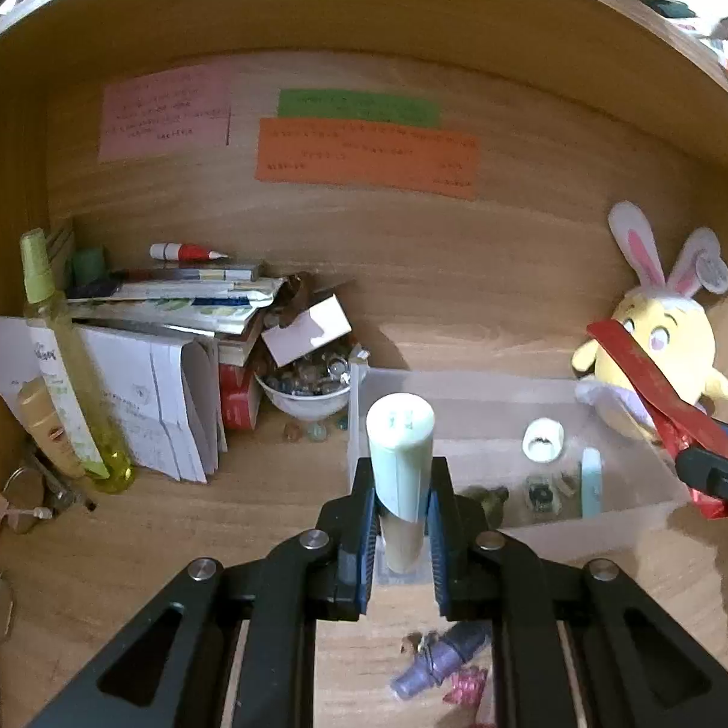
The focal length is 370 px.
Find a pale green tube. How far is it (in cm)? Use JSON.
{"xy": [400, 444], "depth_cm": 8.5}
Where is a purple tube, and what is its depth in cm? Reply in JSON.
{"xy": [440, 655], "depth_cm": 17.0}
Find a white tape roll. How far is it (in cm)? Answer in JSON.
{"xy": [542, 439], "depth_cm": 33.0}
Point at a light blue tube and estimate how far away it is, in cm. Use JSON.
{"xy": [590, 489], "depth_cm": 29.3}
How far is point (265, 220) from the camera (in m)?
0.31
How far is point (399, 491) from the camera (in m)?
0.10
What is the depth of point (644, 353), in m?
0.18
